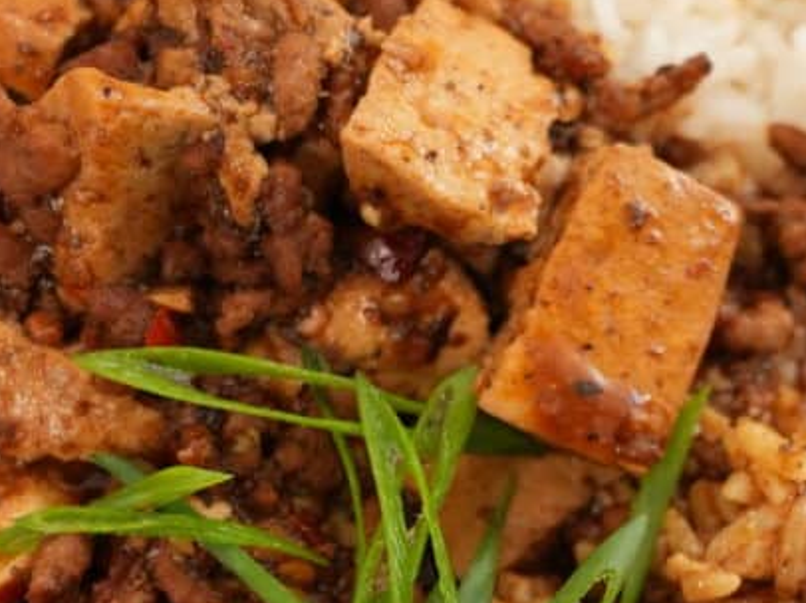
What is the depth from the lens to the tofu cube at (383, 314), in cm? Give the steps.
Edge pixels: (301, 323), (488, 323)
Actual size across the line of sight ~ 2.3 cm
Apparent size = 488 - 301 = 187 px
Focal length ~ 1620 px
Depth = focal length * actual size / apparent size = 1620 * 2.3 / 187 = 19.9 cm
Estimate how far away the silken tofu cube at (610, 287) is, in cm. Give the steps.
Edge pixels: (687, 174), (550, 448)
Actual size across the line of sight ~ 3.6 cm
Apparent size = sqrt((687 - 550)**2 + (448 - 174)**2) = 306 px
Depth = focal length * actual size / apparent size = 1620 * 3.6 / 306 = 19.1 cm
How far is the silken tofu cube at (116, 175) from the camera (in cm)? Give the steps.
Edge pixels: (92, 68), (92, 307)
Actual size across the line of sight ~ 2.9 cm
Apparent size = 307 - 68 = 239 px
Depth = focal length * actual size / apparent size = 1620 * 2.9 / 239 = 19.7 cm
